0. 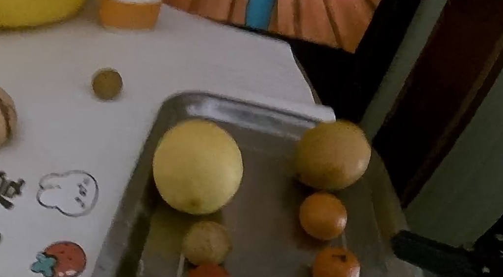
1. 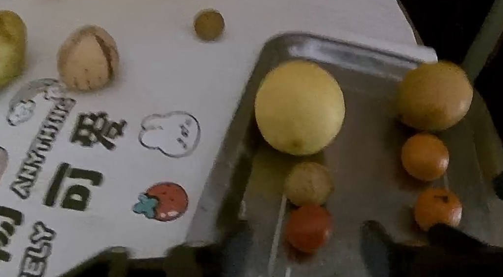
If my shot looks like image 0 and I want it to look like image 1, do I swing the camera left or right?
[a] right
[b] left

[b] left

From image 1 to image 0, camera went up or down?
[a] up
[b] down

[a] up

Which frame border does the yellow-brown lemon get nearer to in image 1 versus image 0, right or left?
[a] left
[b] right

[b] right

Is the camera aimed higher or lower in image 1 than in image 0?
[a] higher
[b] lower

[b] lower

